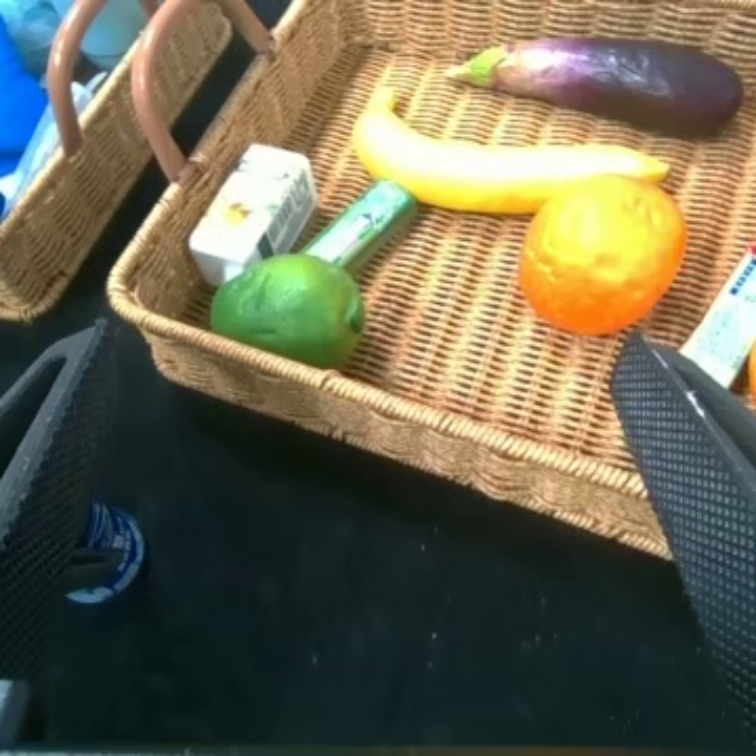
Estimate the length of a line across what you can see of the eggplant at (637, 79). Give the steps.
True size ≈ 14.1 cm
Opposite edges: (502, 46), (738, 105)
Size in pixels = √((738 - 502)² + (105 - 46)²) = 243 px
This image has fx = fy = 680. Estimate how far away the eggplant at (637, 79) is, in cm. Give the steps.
Depth = focal length · true size / size in pixels = 680 · 14.1 / 243 = 39.5 cm
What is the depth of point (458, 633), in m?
0.298
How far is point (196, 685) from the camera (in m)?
0.309
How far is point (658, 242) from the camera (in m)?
0.306
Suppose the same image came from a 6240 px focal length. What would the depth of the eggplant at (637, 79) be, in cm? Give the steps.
Depth = focal length · true size / size in pixels = 6240 · 14.1 / 243 = 362.1 cm
